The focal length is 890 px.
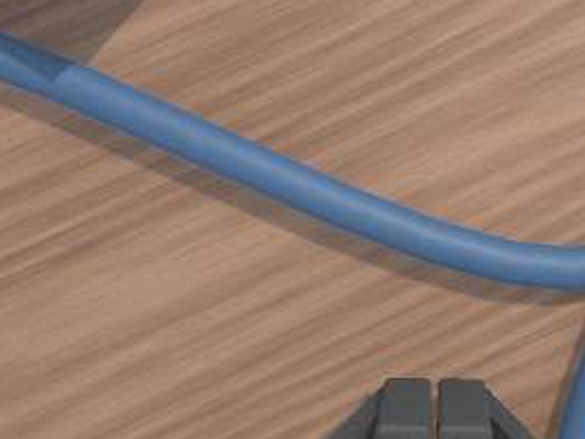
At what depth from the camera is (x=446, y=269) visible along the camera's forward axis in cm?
12.6

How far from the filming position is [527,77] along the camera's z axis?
0.121 metres

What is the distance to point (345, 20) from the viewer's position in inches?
4.83

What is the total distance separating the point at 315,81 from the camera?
0.124m

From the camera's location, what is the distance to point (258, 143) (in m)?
0.126

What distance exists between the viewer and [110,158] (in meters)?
0.129

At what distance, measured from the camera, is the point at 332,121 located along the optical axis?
12.5 centimetres
